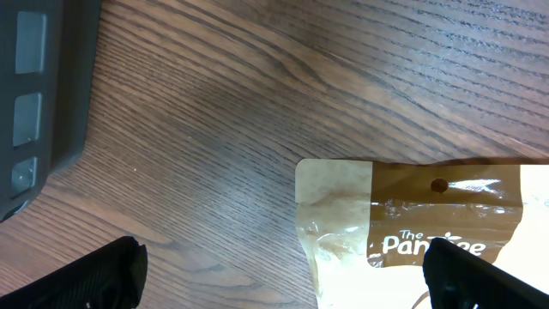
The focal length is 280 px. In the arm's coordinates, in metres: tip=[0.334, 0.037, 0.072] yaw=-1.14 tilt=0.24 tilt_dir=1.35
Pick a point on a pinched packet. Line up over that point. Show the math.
Pinched packet: at (376, 207)
Going straight down, the gripper lands at: (298, 171)
Error right in the picture ~ 0.044 m
Error up in the picture ~ -0.012 m
Picture right, in the arm's axes = (cos(yaw), sin(yaw)) = (cos(-1.14), sin(-1.14)) = (0.418, -0.909)
Picture up, in the arm's axes = (-sin(yaw), cos(yaw)) = (0.909, 0.418)
Move = error right * picture right + error up * picture up = 0.044 * (0.418, -0.909) + (-0.012) * (0.909, 0.418) = (0.007, -0.045) m
Goal = tip + move = (0.334, 0.037) + (0.007, -0.045) = (0.341, -0.008) m
Distance to move = sqrt(0.007**2 + (-0.045)**2) = 0.046 m
Lined up already (within 0.02 m)? 0.046 >= 0.02, so no
